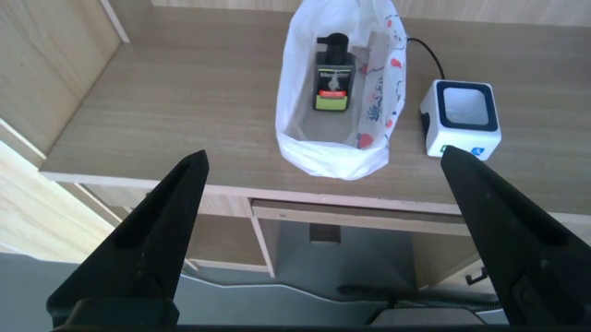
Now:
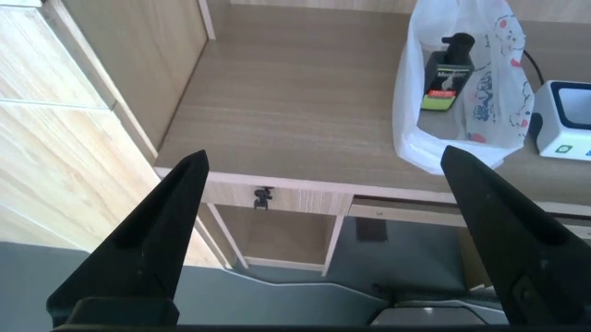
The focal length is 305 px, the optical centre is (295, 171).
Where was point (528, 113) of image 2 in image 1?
[395, 114]
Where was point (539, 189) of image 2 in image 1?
[424, 190]
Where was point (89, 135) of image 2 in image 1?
out of view
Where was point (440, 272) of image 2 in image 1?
[391, 272]
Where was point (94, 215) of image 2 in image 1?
[15, 219]
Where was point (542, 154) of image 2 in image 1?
[429, 154]
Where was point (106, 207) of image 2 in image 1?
[22, 211]
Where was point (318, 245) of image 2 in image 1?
hidden
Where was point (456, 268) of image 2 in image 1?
[407, 268]
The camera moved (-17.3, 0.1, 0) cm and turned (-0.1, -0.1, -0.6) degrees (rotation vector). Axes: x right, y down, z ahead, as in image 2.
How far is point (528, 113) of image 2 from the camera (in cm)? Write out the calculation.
In image 1: (395, 114)
Lens distortion: small
Without the rotation = (395, 114) rotated by (0.1, 0.1, 0.6) degrees = (396, 114)
Shift in x = 396 - 528 = -132 px
Pixels from centre = 396 - 295 = 101 px
Depth = (focal length * move right - pixels from centre * move ahead) / shift = (305 * (-17.3) - 101 * 0) / (-132) = (-5276.5 - 0) / (-132) = -5276.5 / (-132) = 40.0 cm
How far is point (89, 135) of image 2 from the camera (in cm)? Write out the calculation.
In image 1: out of view, so can't triangulate
Depth ≈ 41.5 cm
